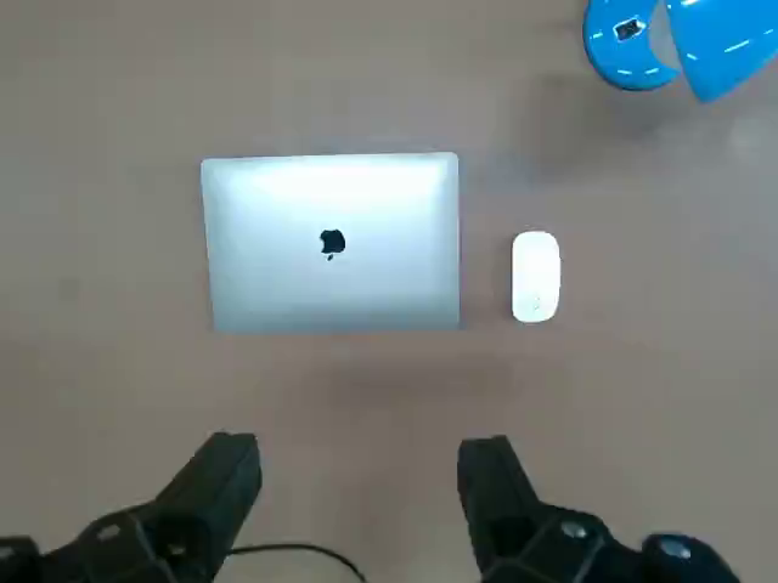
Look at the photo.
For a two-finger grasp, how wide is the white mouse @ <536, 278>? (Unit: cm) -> 5.9
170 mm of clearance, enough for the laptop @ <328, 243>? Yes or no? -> No.
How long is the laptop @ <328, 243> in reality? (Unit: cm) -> 30.4
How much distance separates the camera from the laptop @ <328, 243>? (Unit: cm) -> 57.0
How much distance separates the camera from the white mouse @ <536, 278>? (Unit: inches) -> 22.6
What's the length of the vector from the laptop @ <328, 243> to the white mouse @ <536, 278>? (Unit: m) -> 0.257
